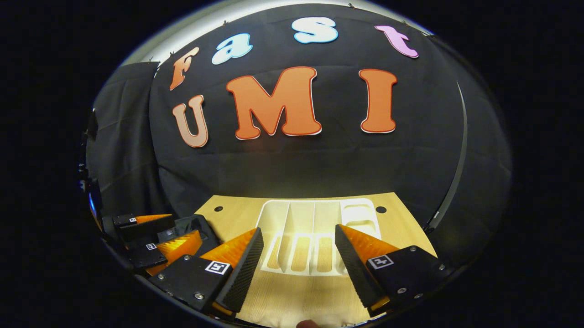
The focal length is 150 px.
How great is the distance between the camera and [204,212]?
2.186ft

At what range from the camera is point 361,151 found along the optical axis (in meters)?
0.51

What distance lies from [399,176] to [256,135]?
0.65m

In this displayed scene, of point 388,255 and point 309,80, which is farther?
point 309,80

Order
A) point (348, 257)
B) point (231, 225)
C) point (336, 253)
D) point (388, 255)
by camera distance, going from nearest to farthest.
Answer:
point (388, 255) → point (348, 257) → point (336, 253) → point (231, 225)

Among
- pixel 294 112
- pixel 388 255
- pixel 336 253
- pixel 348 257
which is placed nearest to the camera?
pixel 388 255

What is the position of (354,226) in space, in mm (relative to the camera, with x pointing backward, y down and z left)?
(-318, 166, -155)

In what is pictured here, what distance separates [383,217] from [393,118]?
445mm

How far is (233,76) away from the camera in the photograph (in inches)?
16.56

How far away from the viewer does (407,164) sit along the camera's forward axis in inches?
19.61

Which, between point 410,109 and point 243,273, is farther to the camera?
point 410,109

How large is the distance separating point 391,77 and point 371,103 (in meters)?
0.17

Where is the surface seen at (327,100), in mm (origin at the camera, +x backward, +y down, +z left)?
(-430, -254, -114)

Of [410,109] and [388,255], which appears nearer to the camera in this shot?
[388,255]

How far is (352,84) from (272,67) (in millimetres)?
285

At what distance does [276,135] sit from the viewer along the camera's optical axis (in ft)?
1.72

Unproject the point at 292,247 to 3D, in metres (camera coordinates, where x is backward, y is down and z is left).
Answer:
(-0.428, 0.304, 0.003)

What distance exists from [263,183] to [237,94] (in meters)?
0.45

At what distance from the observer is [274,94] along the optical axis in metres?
0.44

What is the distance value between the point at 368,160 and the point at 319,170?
0.672 feet

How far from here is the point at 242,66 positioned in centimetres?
39.9

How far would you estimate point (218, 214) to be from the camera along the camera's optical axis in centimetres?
64.8

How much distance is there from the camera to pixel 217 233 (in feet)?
1.67
